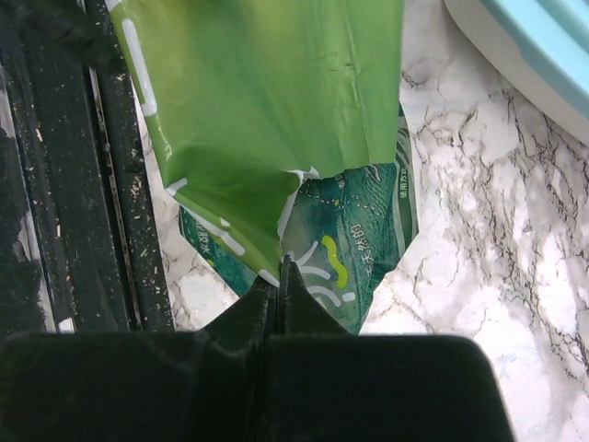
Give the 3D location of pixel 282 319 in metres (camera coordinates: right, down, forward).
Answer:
(-0.004, 0.024, 0.089)

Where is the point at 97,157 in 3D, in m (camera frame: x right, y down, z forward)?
(-0.156, -0.051, 0.279)

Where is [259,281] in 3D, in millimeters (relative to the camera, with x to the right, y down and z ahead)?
(-13, 19, 120)

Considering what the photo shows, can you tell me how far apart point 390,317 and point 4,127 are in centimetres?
33.1

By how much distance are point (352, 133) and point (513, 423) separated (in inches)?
10.75

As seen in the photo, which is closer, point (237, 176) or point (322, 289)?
point (237, 176)

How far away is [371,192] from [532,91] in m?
0.14

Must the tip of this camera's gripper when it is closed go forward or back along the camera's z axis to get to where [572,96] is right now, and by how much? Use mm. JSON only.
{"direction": "forward", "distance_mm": 24}

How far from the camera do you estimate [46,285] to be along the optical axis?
28.7cm

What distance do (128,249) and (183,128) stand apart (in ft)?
0.76

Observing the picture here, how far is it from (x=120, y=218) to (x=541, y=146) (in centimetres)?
32.5

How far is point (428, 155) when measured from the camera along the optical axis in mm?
261

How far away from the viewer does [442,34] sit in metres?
0.25

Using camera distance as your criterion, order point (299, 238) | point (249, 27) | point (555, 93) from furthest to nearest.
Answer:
point (555, 93) → point (299, 238) → point (249, 27)

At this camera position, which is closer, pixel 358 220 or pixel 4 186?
pixel 358 220

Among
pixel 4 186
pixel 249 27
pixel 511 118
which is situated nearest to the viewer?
pixel 249 27

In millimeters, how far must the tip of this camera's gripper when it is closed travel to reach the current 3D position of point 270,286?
34

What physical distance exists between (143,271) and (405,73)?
254mm

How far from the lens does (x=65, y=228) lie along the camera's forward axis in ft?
0.93

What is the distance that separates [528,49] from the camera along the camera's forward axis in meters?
0.17

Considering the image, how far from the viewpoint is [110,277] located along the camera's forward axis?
0.29m

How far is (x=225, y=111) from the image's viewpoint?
0.329 ft

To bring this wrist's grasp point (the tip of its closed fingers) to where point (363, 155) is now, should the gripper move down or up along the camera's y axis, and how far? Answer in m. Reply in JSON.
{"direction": "up", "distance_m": 0.046}

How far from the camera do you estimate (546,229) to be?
0.26 meters

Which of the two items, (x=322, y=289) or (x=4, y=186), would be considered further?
(x=4, y=186)

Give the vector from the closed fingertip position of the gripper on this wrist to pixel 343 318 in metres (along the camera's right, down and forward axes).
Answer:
(0.026, 0.022, 0.009)

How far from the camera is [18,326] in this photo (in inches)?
11.45
